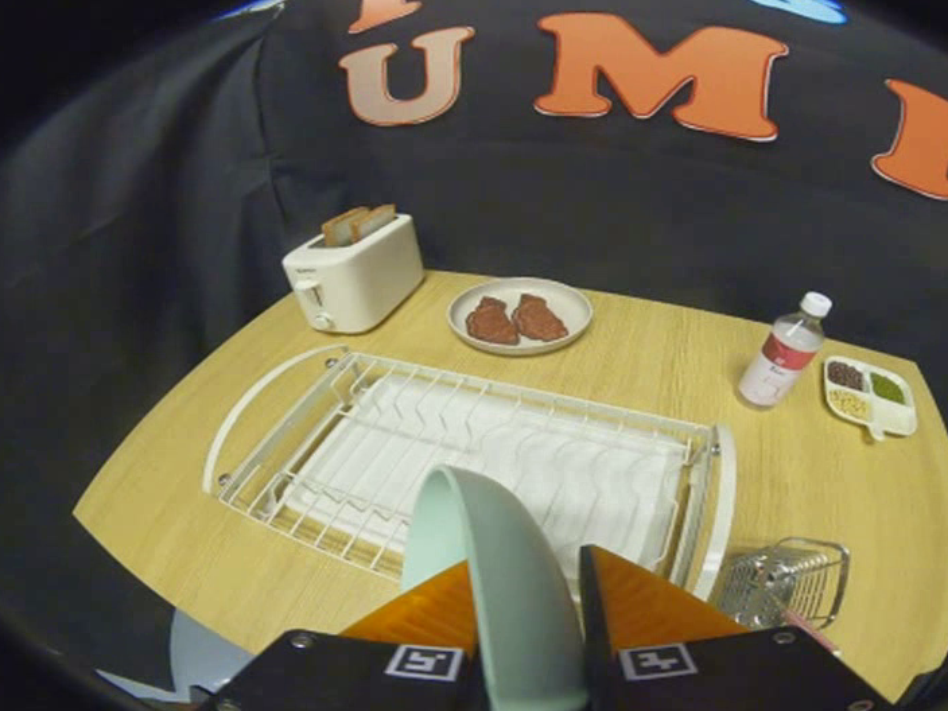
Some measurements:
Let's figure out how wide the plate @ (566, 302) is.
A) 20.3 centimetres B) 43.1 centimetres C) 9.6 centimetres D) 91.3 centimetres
A)
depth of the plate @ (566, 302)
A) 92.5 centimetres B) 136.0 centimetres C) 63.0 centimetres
C)
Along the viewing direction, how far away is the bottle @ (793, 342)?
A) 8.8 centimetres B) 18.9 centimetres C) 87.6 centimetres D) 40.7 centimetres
D)
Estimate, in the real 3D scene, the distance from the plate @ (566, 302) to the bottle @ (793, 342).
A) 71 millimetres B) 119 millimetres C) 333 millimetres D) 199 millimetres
C)
